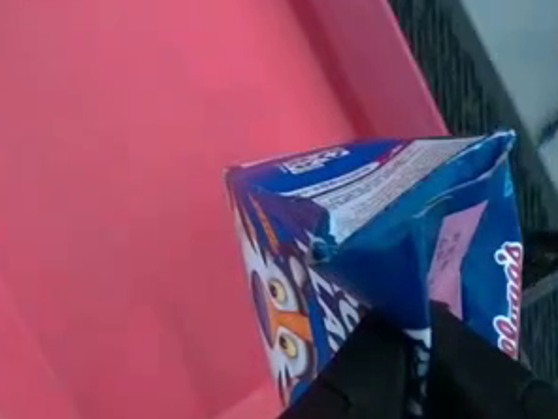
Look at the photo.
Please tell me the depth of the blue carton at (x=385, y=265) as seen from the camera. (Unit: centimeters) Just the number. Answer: 8.9
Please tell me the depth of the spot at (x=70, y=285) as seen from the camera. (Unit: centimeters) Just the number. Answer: 26.1
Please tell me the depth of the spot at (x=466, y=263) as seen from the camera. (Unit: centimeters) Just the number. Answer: 11.6
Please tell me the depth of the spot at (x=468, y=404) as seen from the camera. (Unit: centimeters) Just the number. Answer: 6.7
